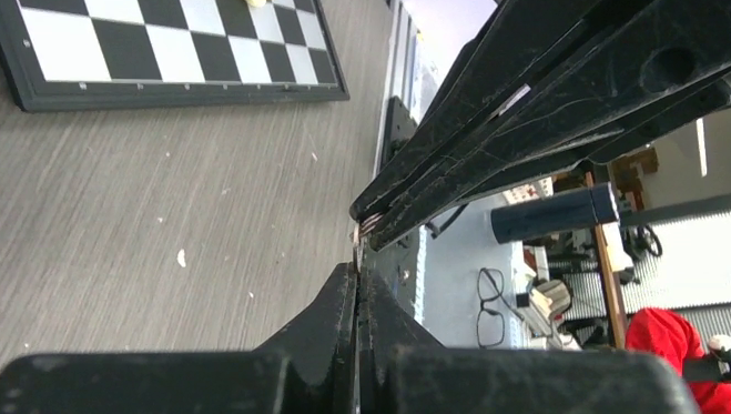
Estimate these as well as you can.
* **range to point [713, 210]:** 3.71 m
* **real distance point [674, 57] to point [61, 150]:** 0.27 m
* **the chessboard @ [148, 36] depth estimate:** 0.29 m
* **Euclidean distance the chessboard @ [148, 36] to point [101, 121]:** 0.06 m
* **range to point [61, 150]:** 0.25 m
